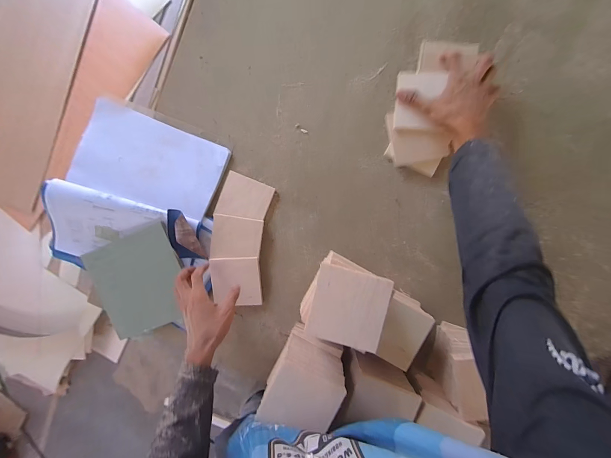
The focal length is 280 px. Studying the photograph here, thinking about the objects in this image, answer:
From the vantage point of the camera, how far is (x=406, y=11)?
1.728ft

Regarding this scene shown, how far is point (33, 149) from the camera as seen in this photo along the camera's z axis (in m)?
1.315

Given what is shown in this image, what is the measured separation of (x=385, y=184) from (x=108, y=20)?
1525 mm

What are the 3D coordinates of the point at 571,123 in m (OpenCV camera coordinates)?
(0.486, -0.193, 0.509)

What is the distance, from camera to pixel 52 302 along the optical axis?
140.4 centimetres

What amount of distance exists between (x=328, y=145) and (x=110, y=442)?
1.944m

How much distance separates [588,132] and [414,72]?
0.328m

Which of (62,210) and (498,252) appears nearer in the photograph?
(498,252)

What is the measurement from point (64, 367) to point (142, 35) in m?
1.669

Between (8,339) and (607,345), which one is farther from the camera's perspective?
(8,339)

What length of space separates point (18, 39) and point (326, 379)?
1.951 meters

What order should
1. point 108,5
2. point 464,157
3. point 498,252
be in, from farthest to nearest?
point 108,5 > point 464,157 > point 498,252

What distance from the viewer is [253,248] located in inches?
21.97

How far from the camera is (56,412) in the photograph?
1471 mm

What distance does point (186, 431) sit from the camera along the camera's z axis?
39.7cm

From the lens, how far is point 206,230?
0.576m

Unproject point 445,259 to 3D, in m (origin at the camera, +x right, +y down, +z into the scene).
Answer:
(0.275, 0.060, 0.548)

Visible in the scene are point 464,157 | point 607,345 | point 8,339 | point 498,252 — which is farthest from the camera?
point 8,339

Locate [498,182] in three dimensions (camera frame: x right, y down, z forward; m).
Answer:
(0.270, -0.065, 0.389)

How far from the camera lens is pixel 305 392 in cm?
40.7

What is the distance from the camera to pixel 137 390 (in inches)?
57.40

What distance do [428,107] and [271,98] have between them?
296mm

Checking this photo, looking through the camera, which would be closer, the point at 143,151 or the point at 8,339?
the point at 143,151
